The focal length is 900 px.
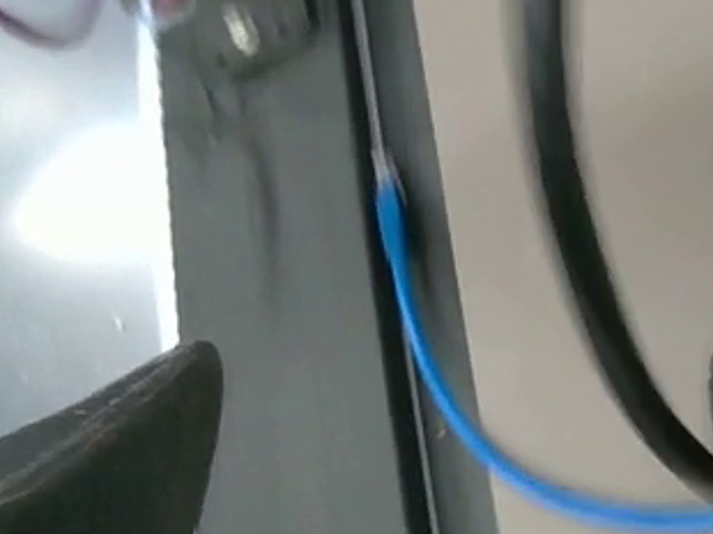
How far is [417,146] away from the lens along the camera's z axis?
1.237ft

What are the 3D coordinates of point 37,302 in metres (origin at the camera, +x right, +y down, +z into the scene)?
(-0.173, 0.019, 0.524)

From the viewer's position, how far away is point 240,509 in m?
0.413

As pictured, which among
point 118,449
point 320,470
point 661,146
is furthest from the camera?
point 320,470

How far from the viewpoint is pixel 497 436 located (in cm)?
33.9

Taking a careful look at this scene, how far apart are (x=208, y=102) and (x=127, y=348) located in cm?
12.9

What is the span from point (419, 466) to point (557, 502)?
2.57 inches

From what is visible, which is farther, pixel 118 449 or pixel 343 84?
pixel 343 84

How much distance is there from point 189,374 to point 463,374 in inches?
8.94

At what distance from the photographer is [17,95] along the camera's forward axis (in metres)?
0.559

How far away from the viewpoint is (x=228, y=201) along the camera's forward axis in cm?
43.5

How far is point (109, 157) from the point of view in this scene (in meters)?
0.496

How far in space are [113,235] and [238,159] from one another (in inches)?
3.71

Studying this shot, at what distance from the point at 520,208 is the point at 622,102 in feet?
0.182

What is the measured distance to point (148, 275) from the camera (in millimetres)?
466

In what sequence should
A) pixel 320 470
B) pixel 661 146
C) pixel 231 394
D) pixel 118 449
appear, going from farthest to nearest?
pixel 231 394
pixel 320 470
pixel 661 146
pixel 118 449

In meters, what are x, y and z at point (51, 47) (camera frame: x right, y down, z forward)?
(-0.173, -0.127, 0.543)

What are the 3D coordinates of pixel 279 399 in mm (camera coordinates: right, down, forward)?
(-32, 57, 404)

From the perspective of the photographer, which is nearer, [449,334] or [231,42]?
[449,334]

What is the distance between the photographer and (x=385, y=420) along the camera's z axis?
0.368 meters

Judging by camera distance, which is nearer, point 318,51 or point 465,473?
point 465,473

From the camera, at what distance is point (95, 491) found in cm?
10.5

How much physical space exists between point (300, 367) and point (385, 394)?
47 millimetres
